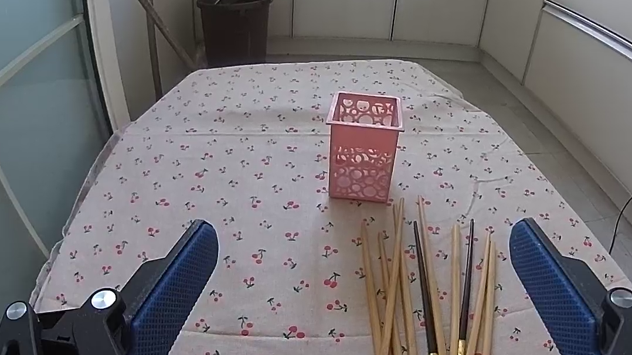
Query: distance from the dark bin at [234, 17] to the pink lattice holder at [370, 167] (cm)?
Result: The dark bin at [234, 17] and the pink lattice holder at [370, 167] sit about 86.7cm from each other.
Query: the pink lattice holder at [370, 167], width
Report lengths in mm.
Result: A gripper closing on the pink lattice holder at [370, 167] needs an opening of about 68mm.
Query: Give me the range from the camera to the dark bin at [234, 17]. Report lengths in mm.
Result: The range from the camera to the dark bin at [234, 17] is 1043mm.
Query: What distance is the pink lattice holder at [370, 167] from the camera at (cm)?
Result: The distance from the camera to the pink lattice holder at [370, 167] is 38.2cm.
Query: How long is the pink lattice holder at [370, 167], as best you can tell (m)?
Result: The real-world length of the pink lattice holder at [370, 167] comes to approximately 0.122m.
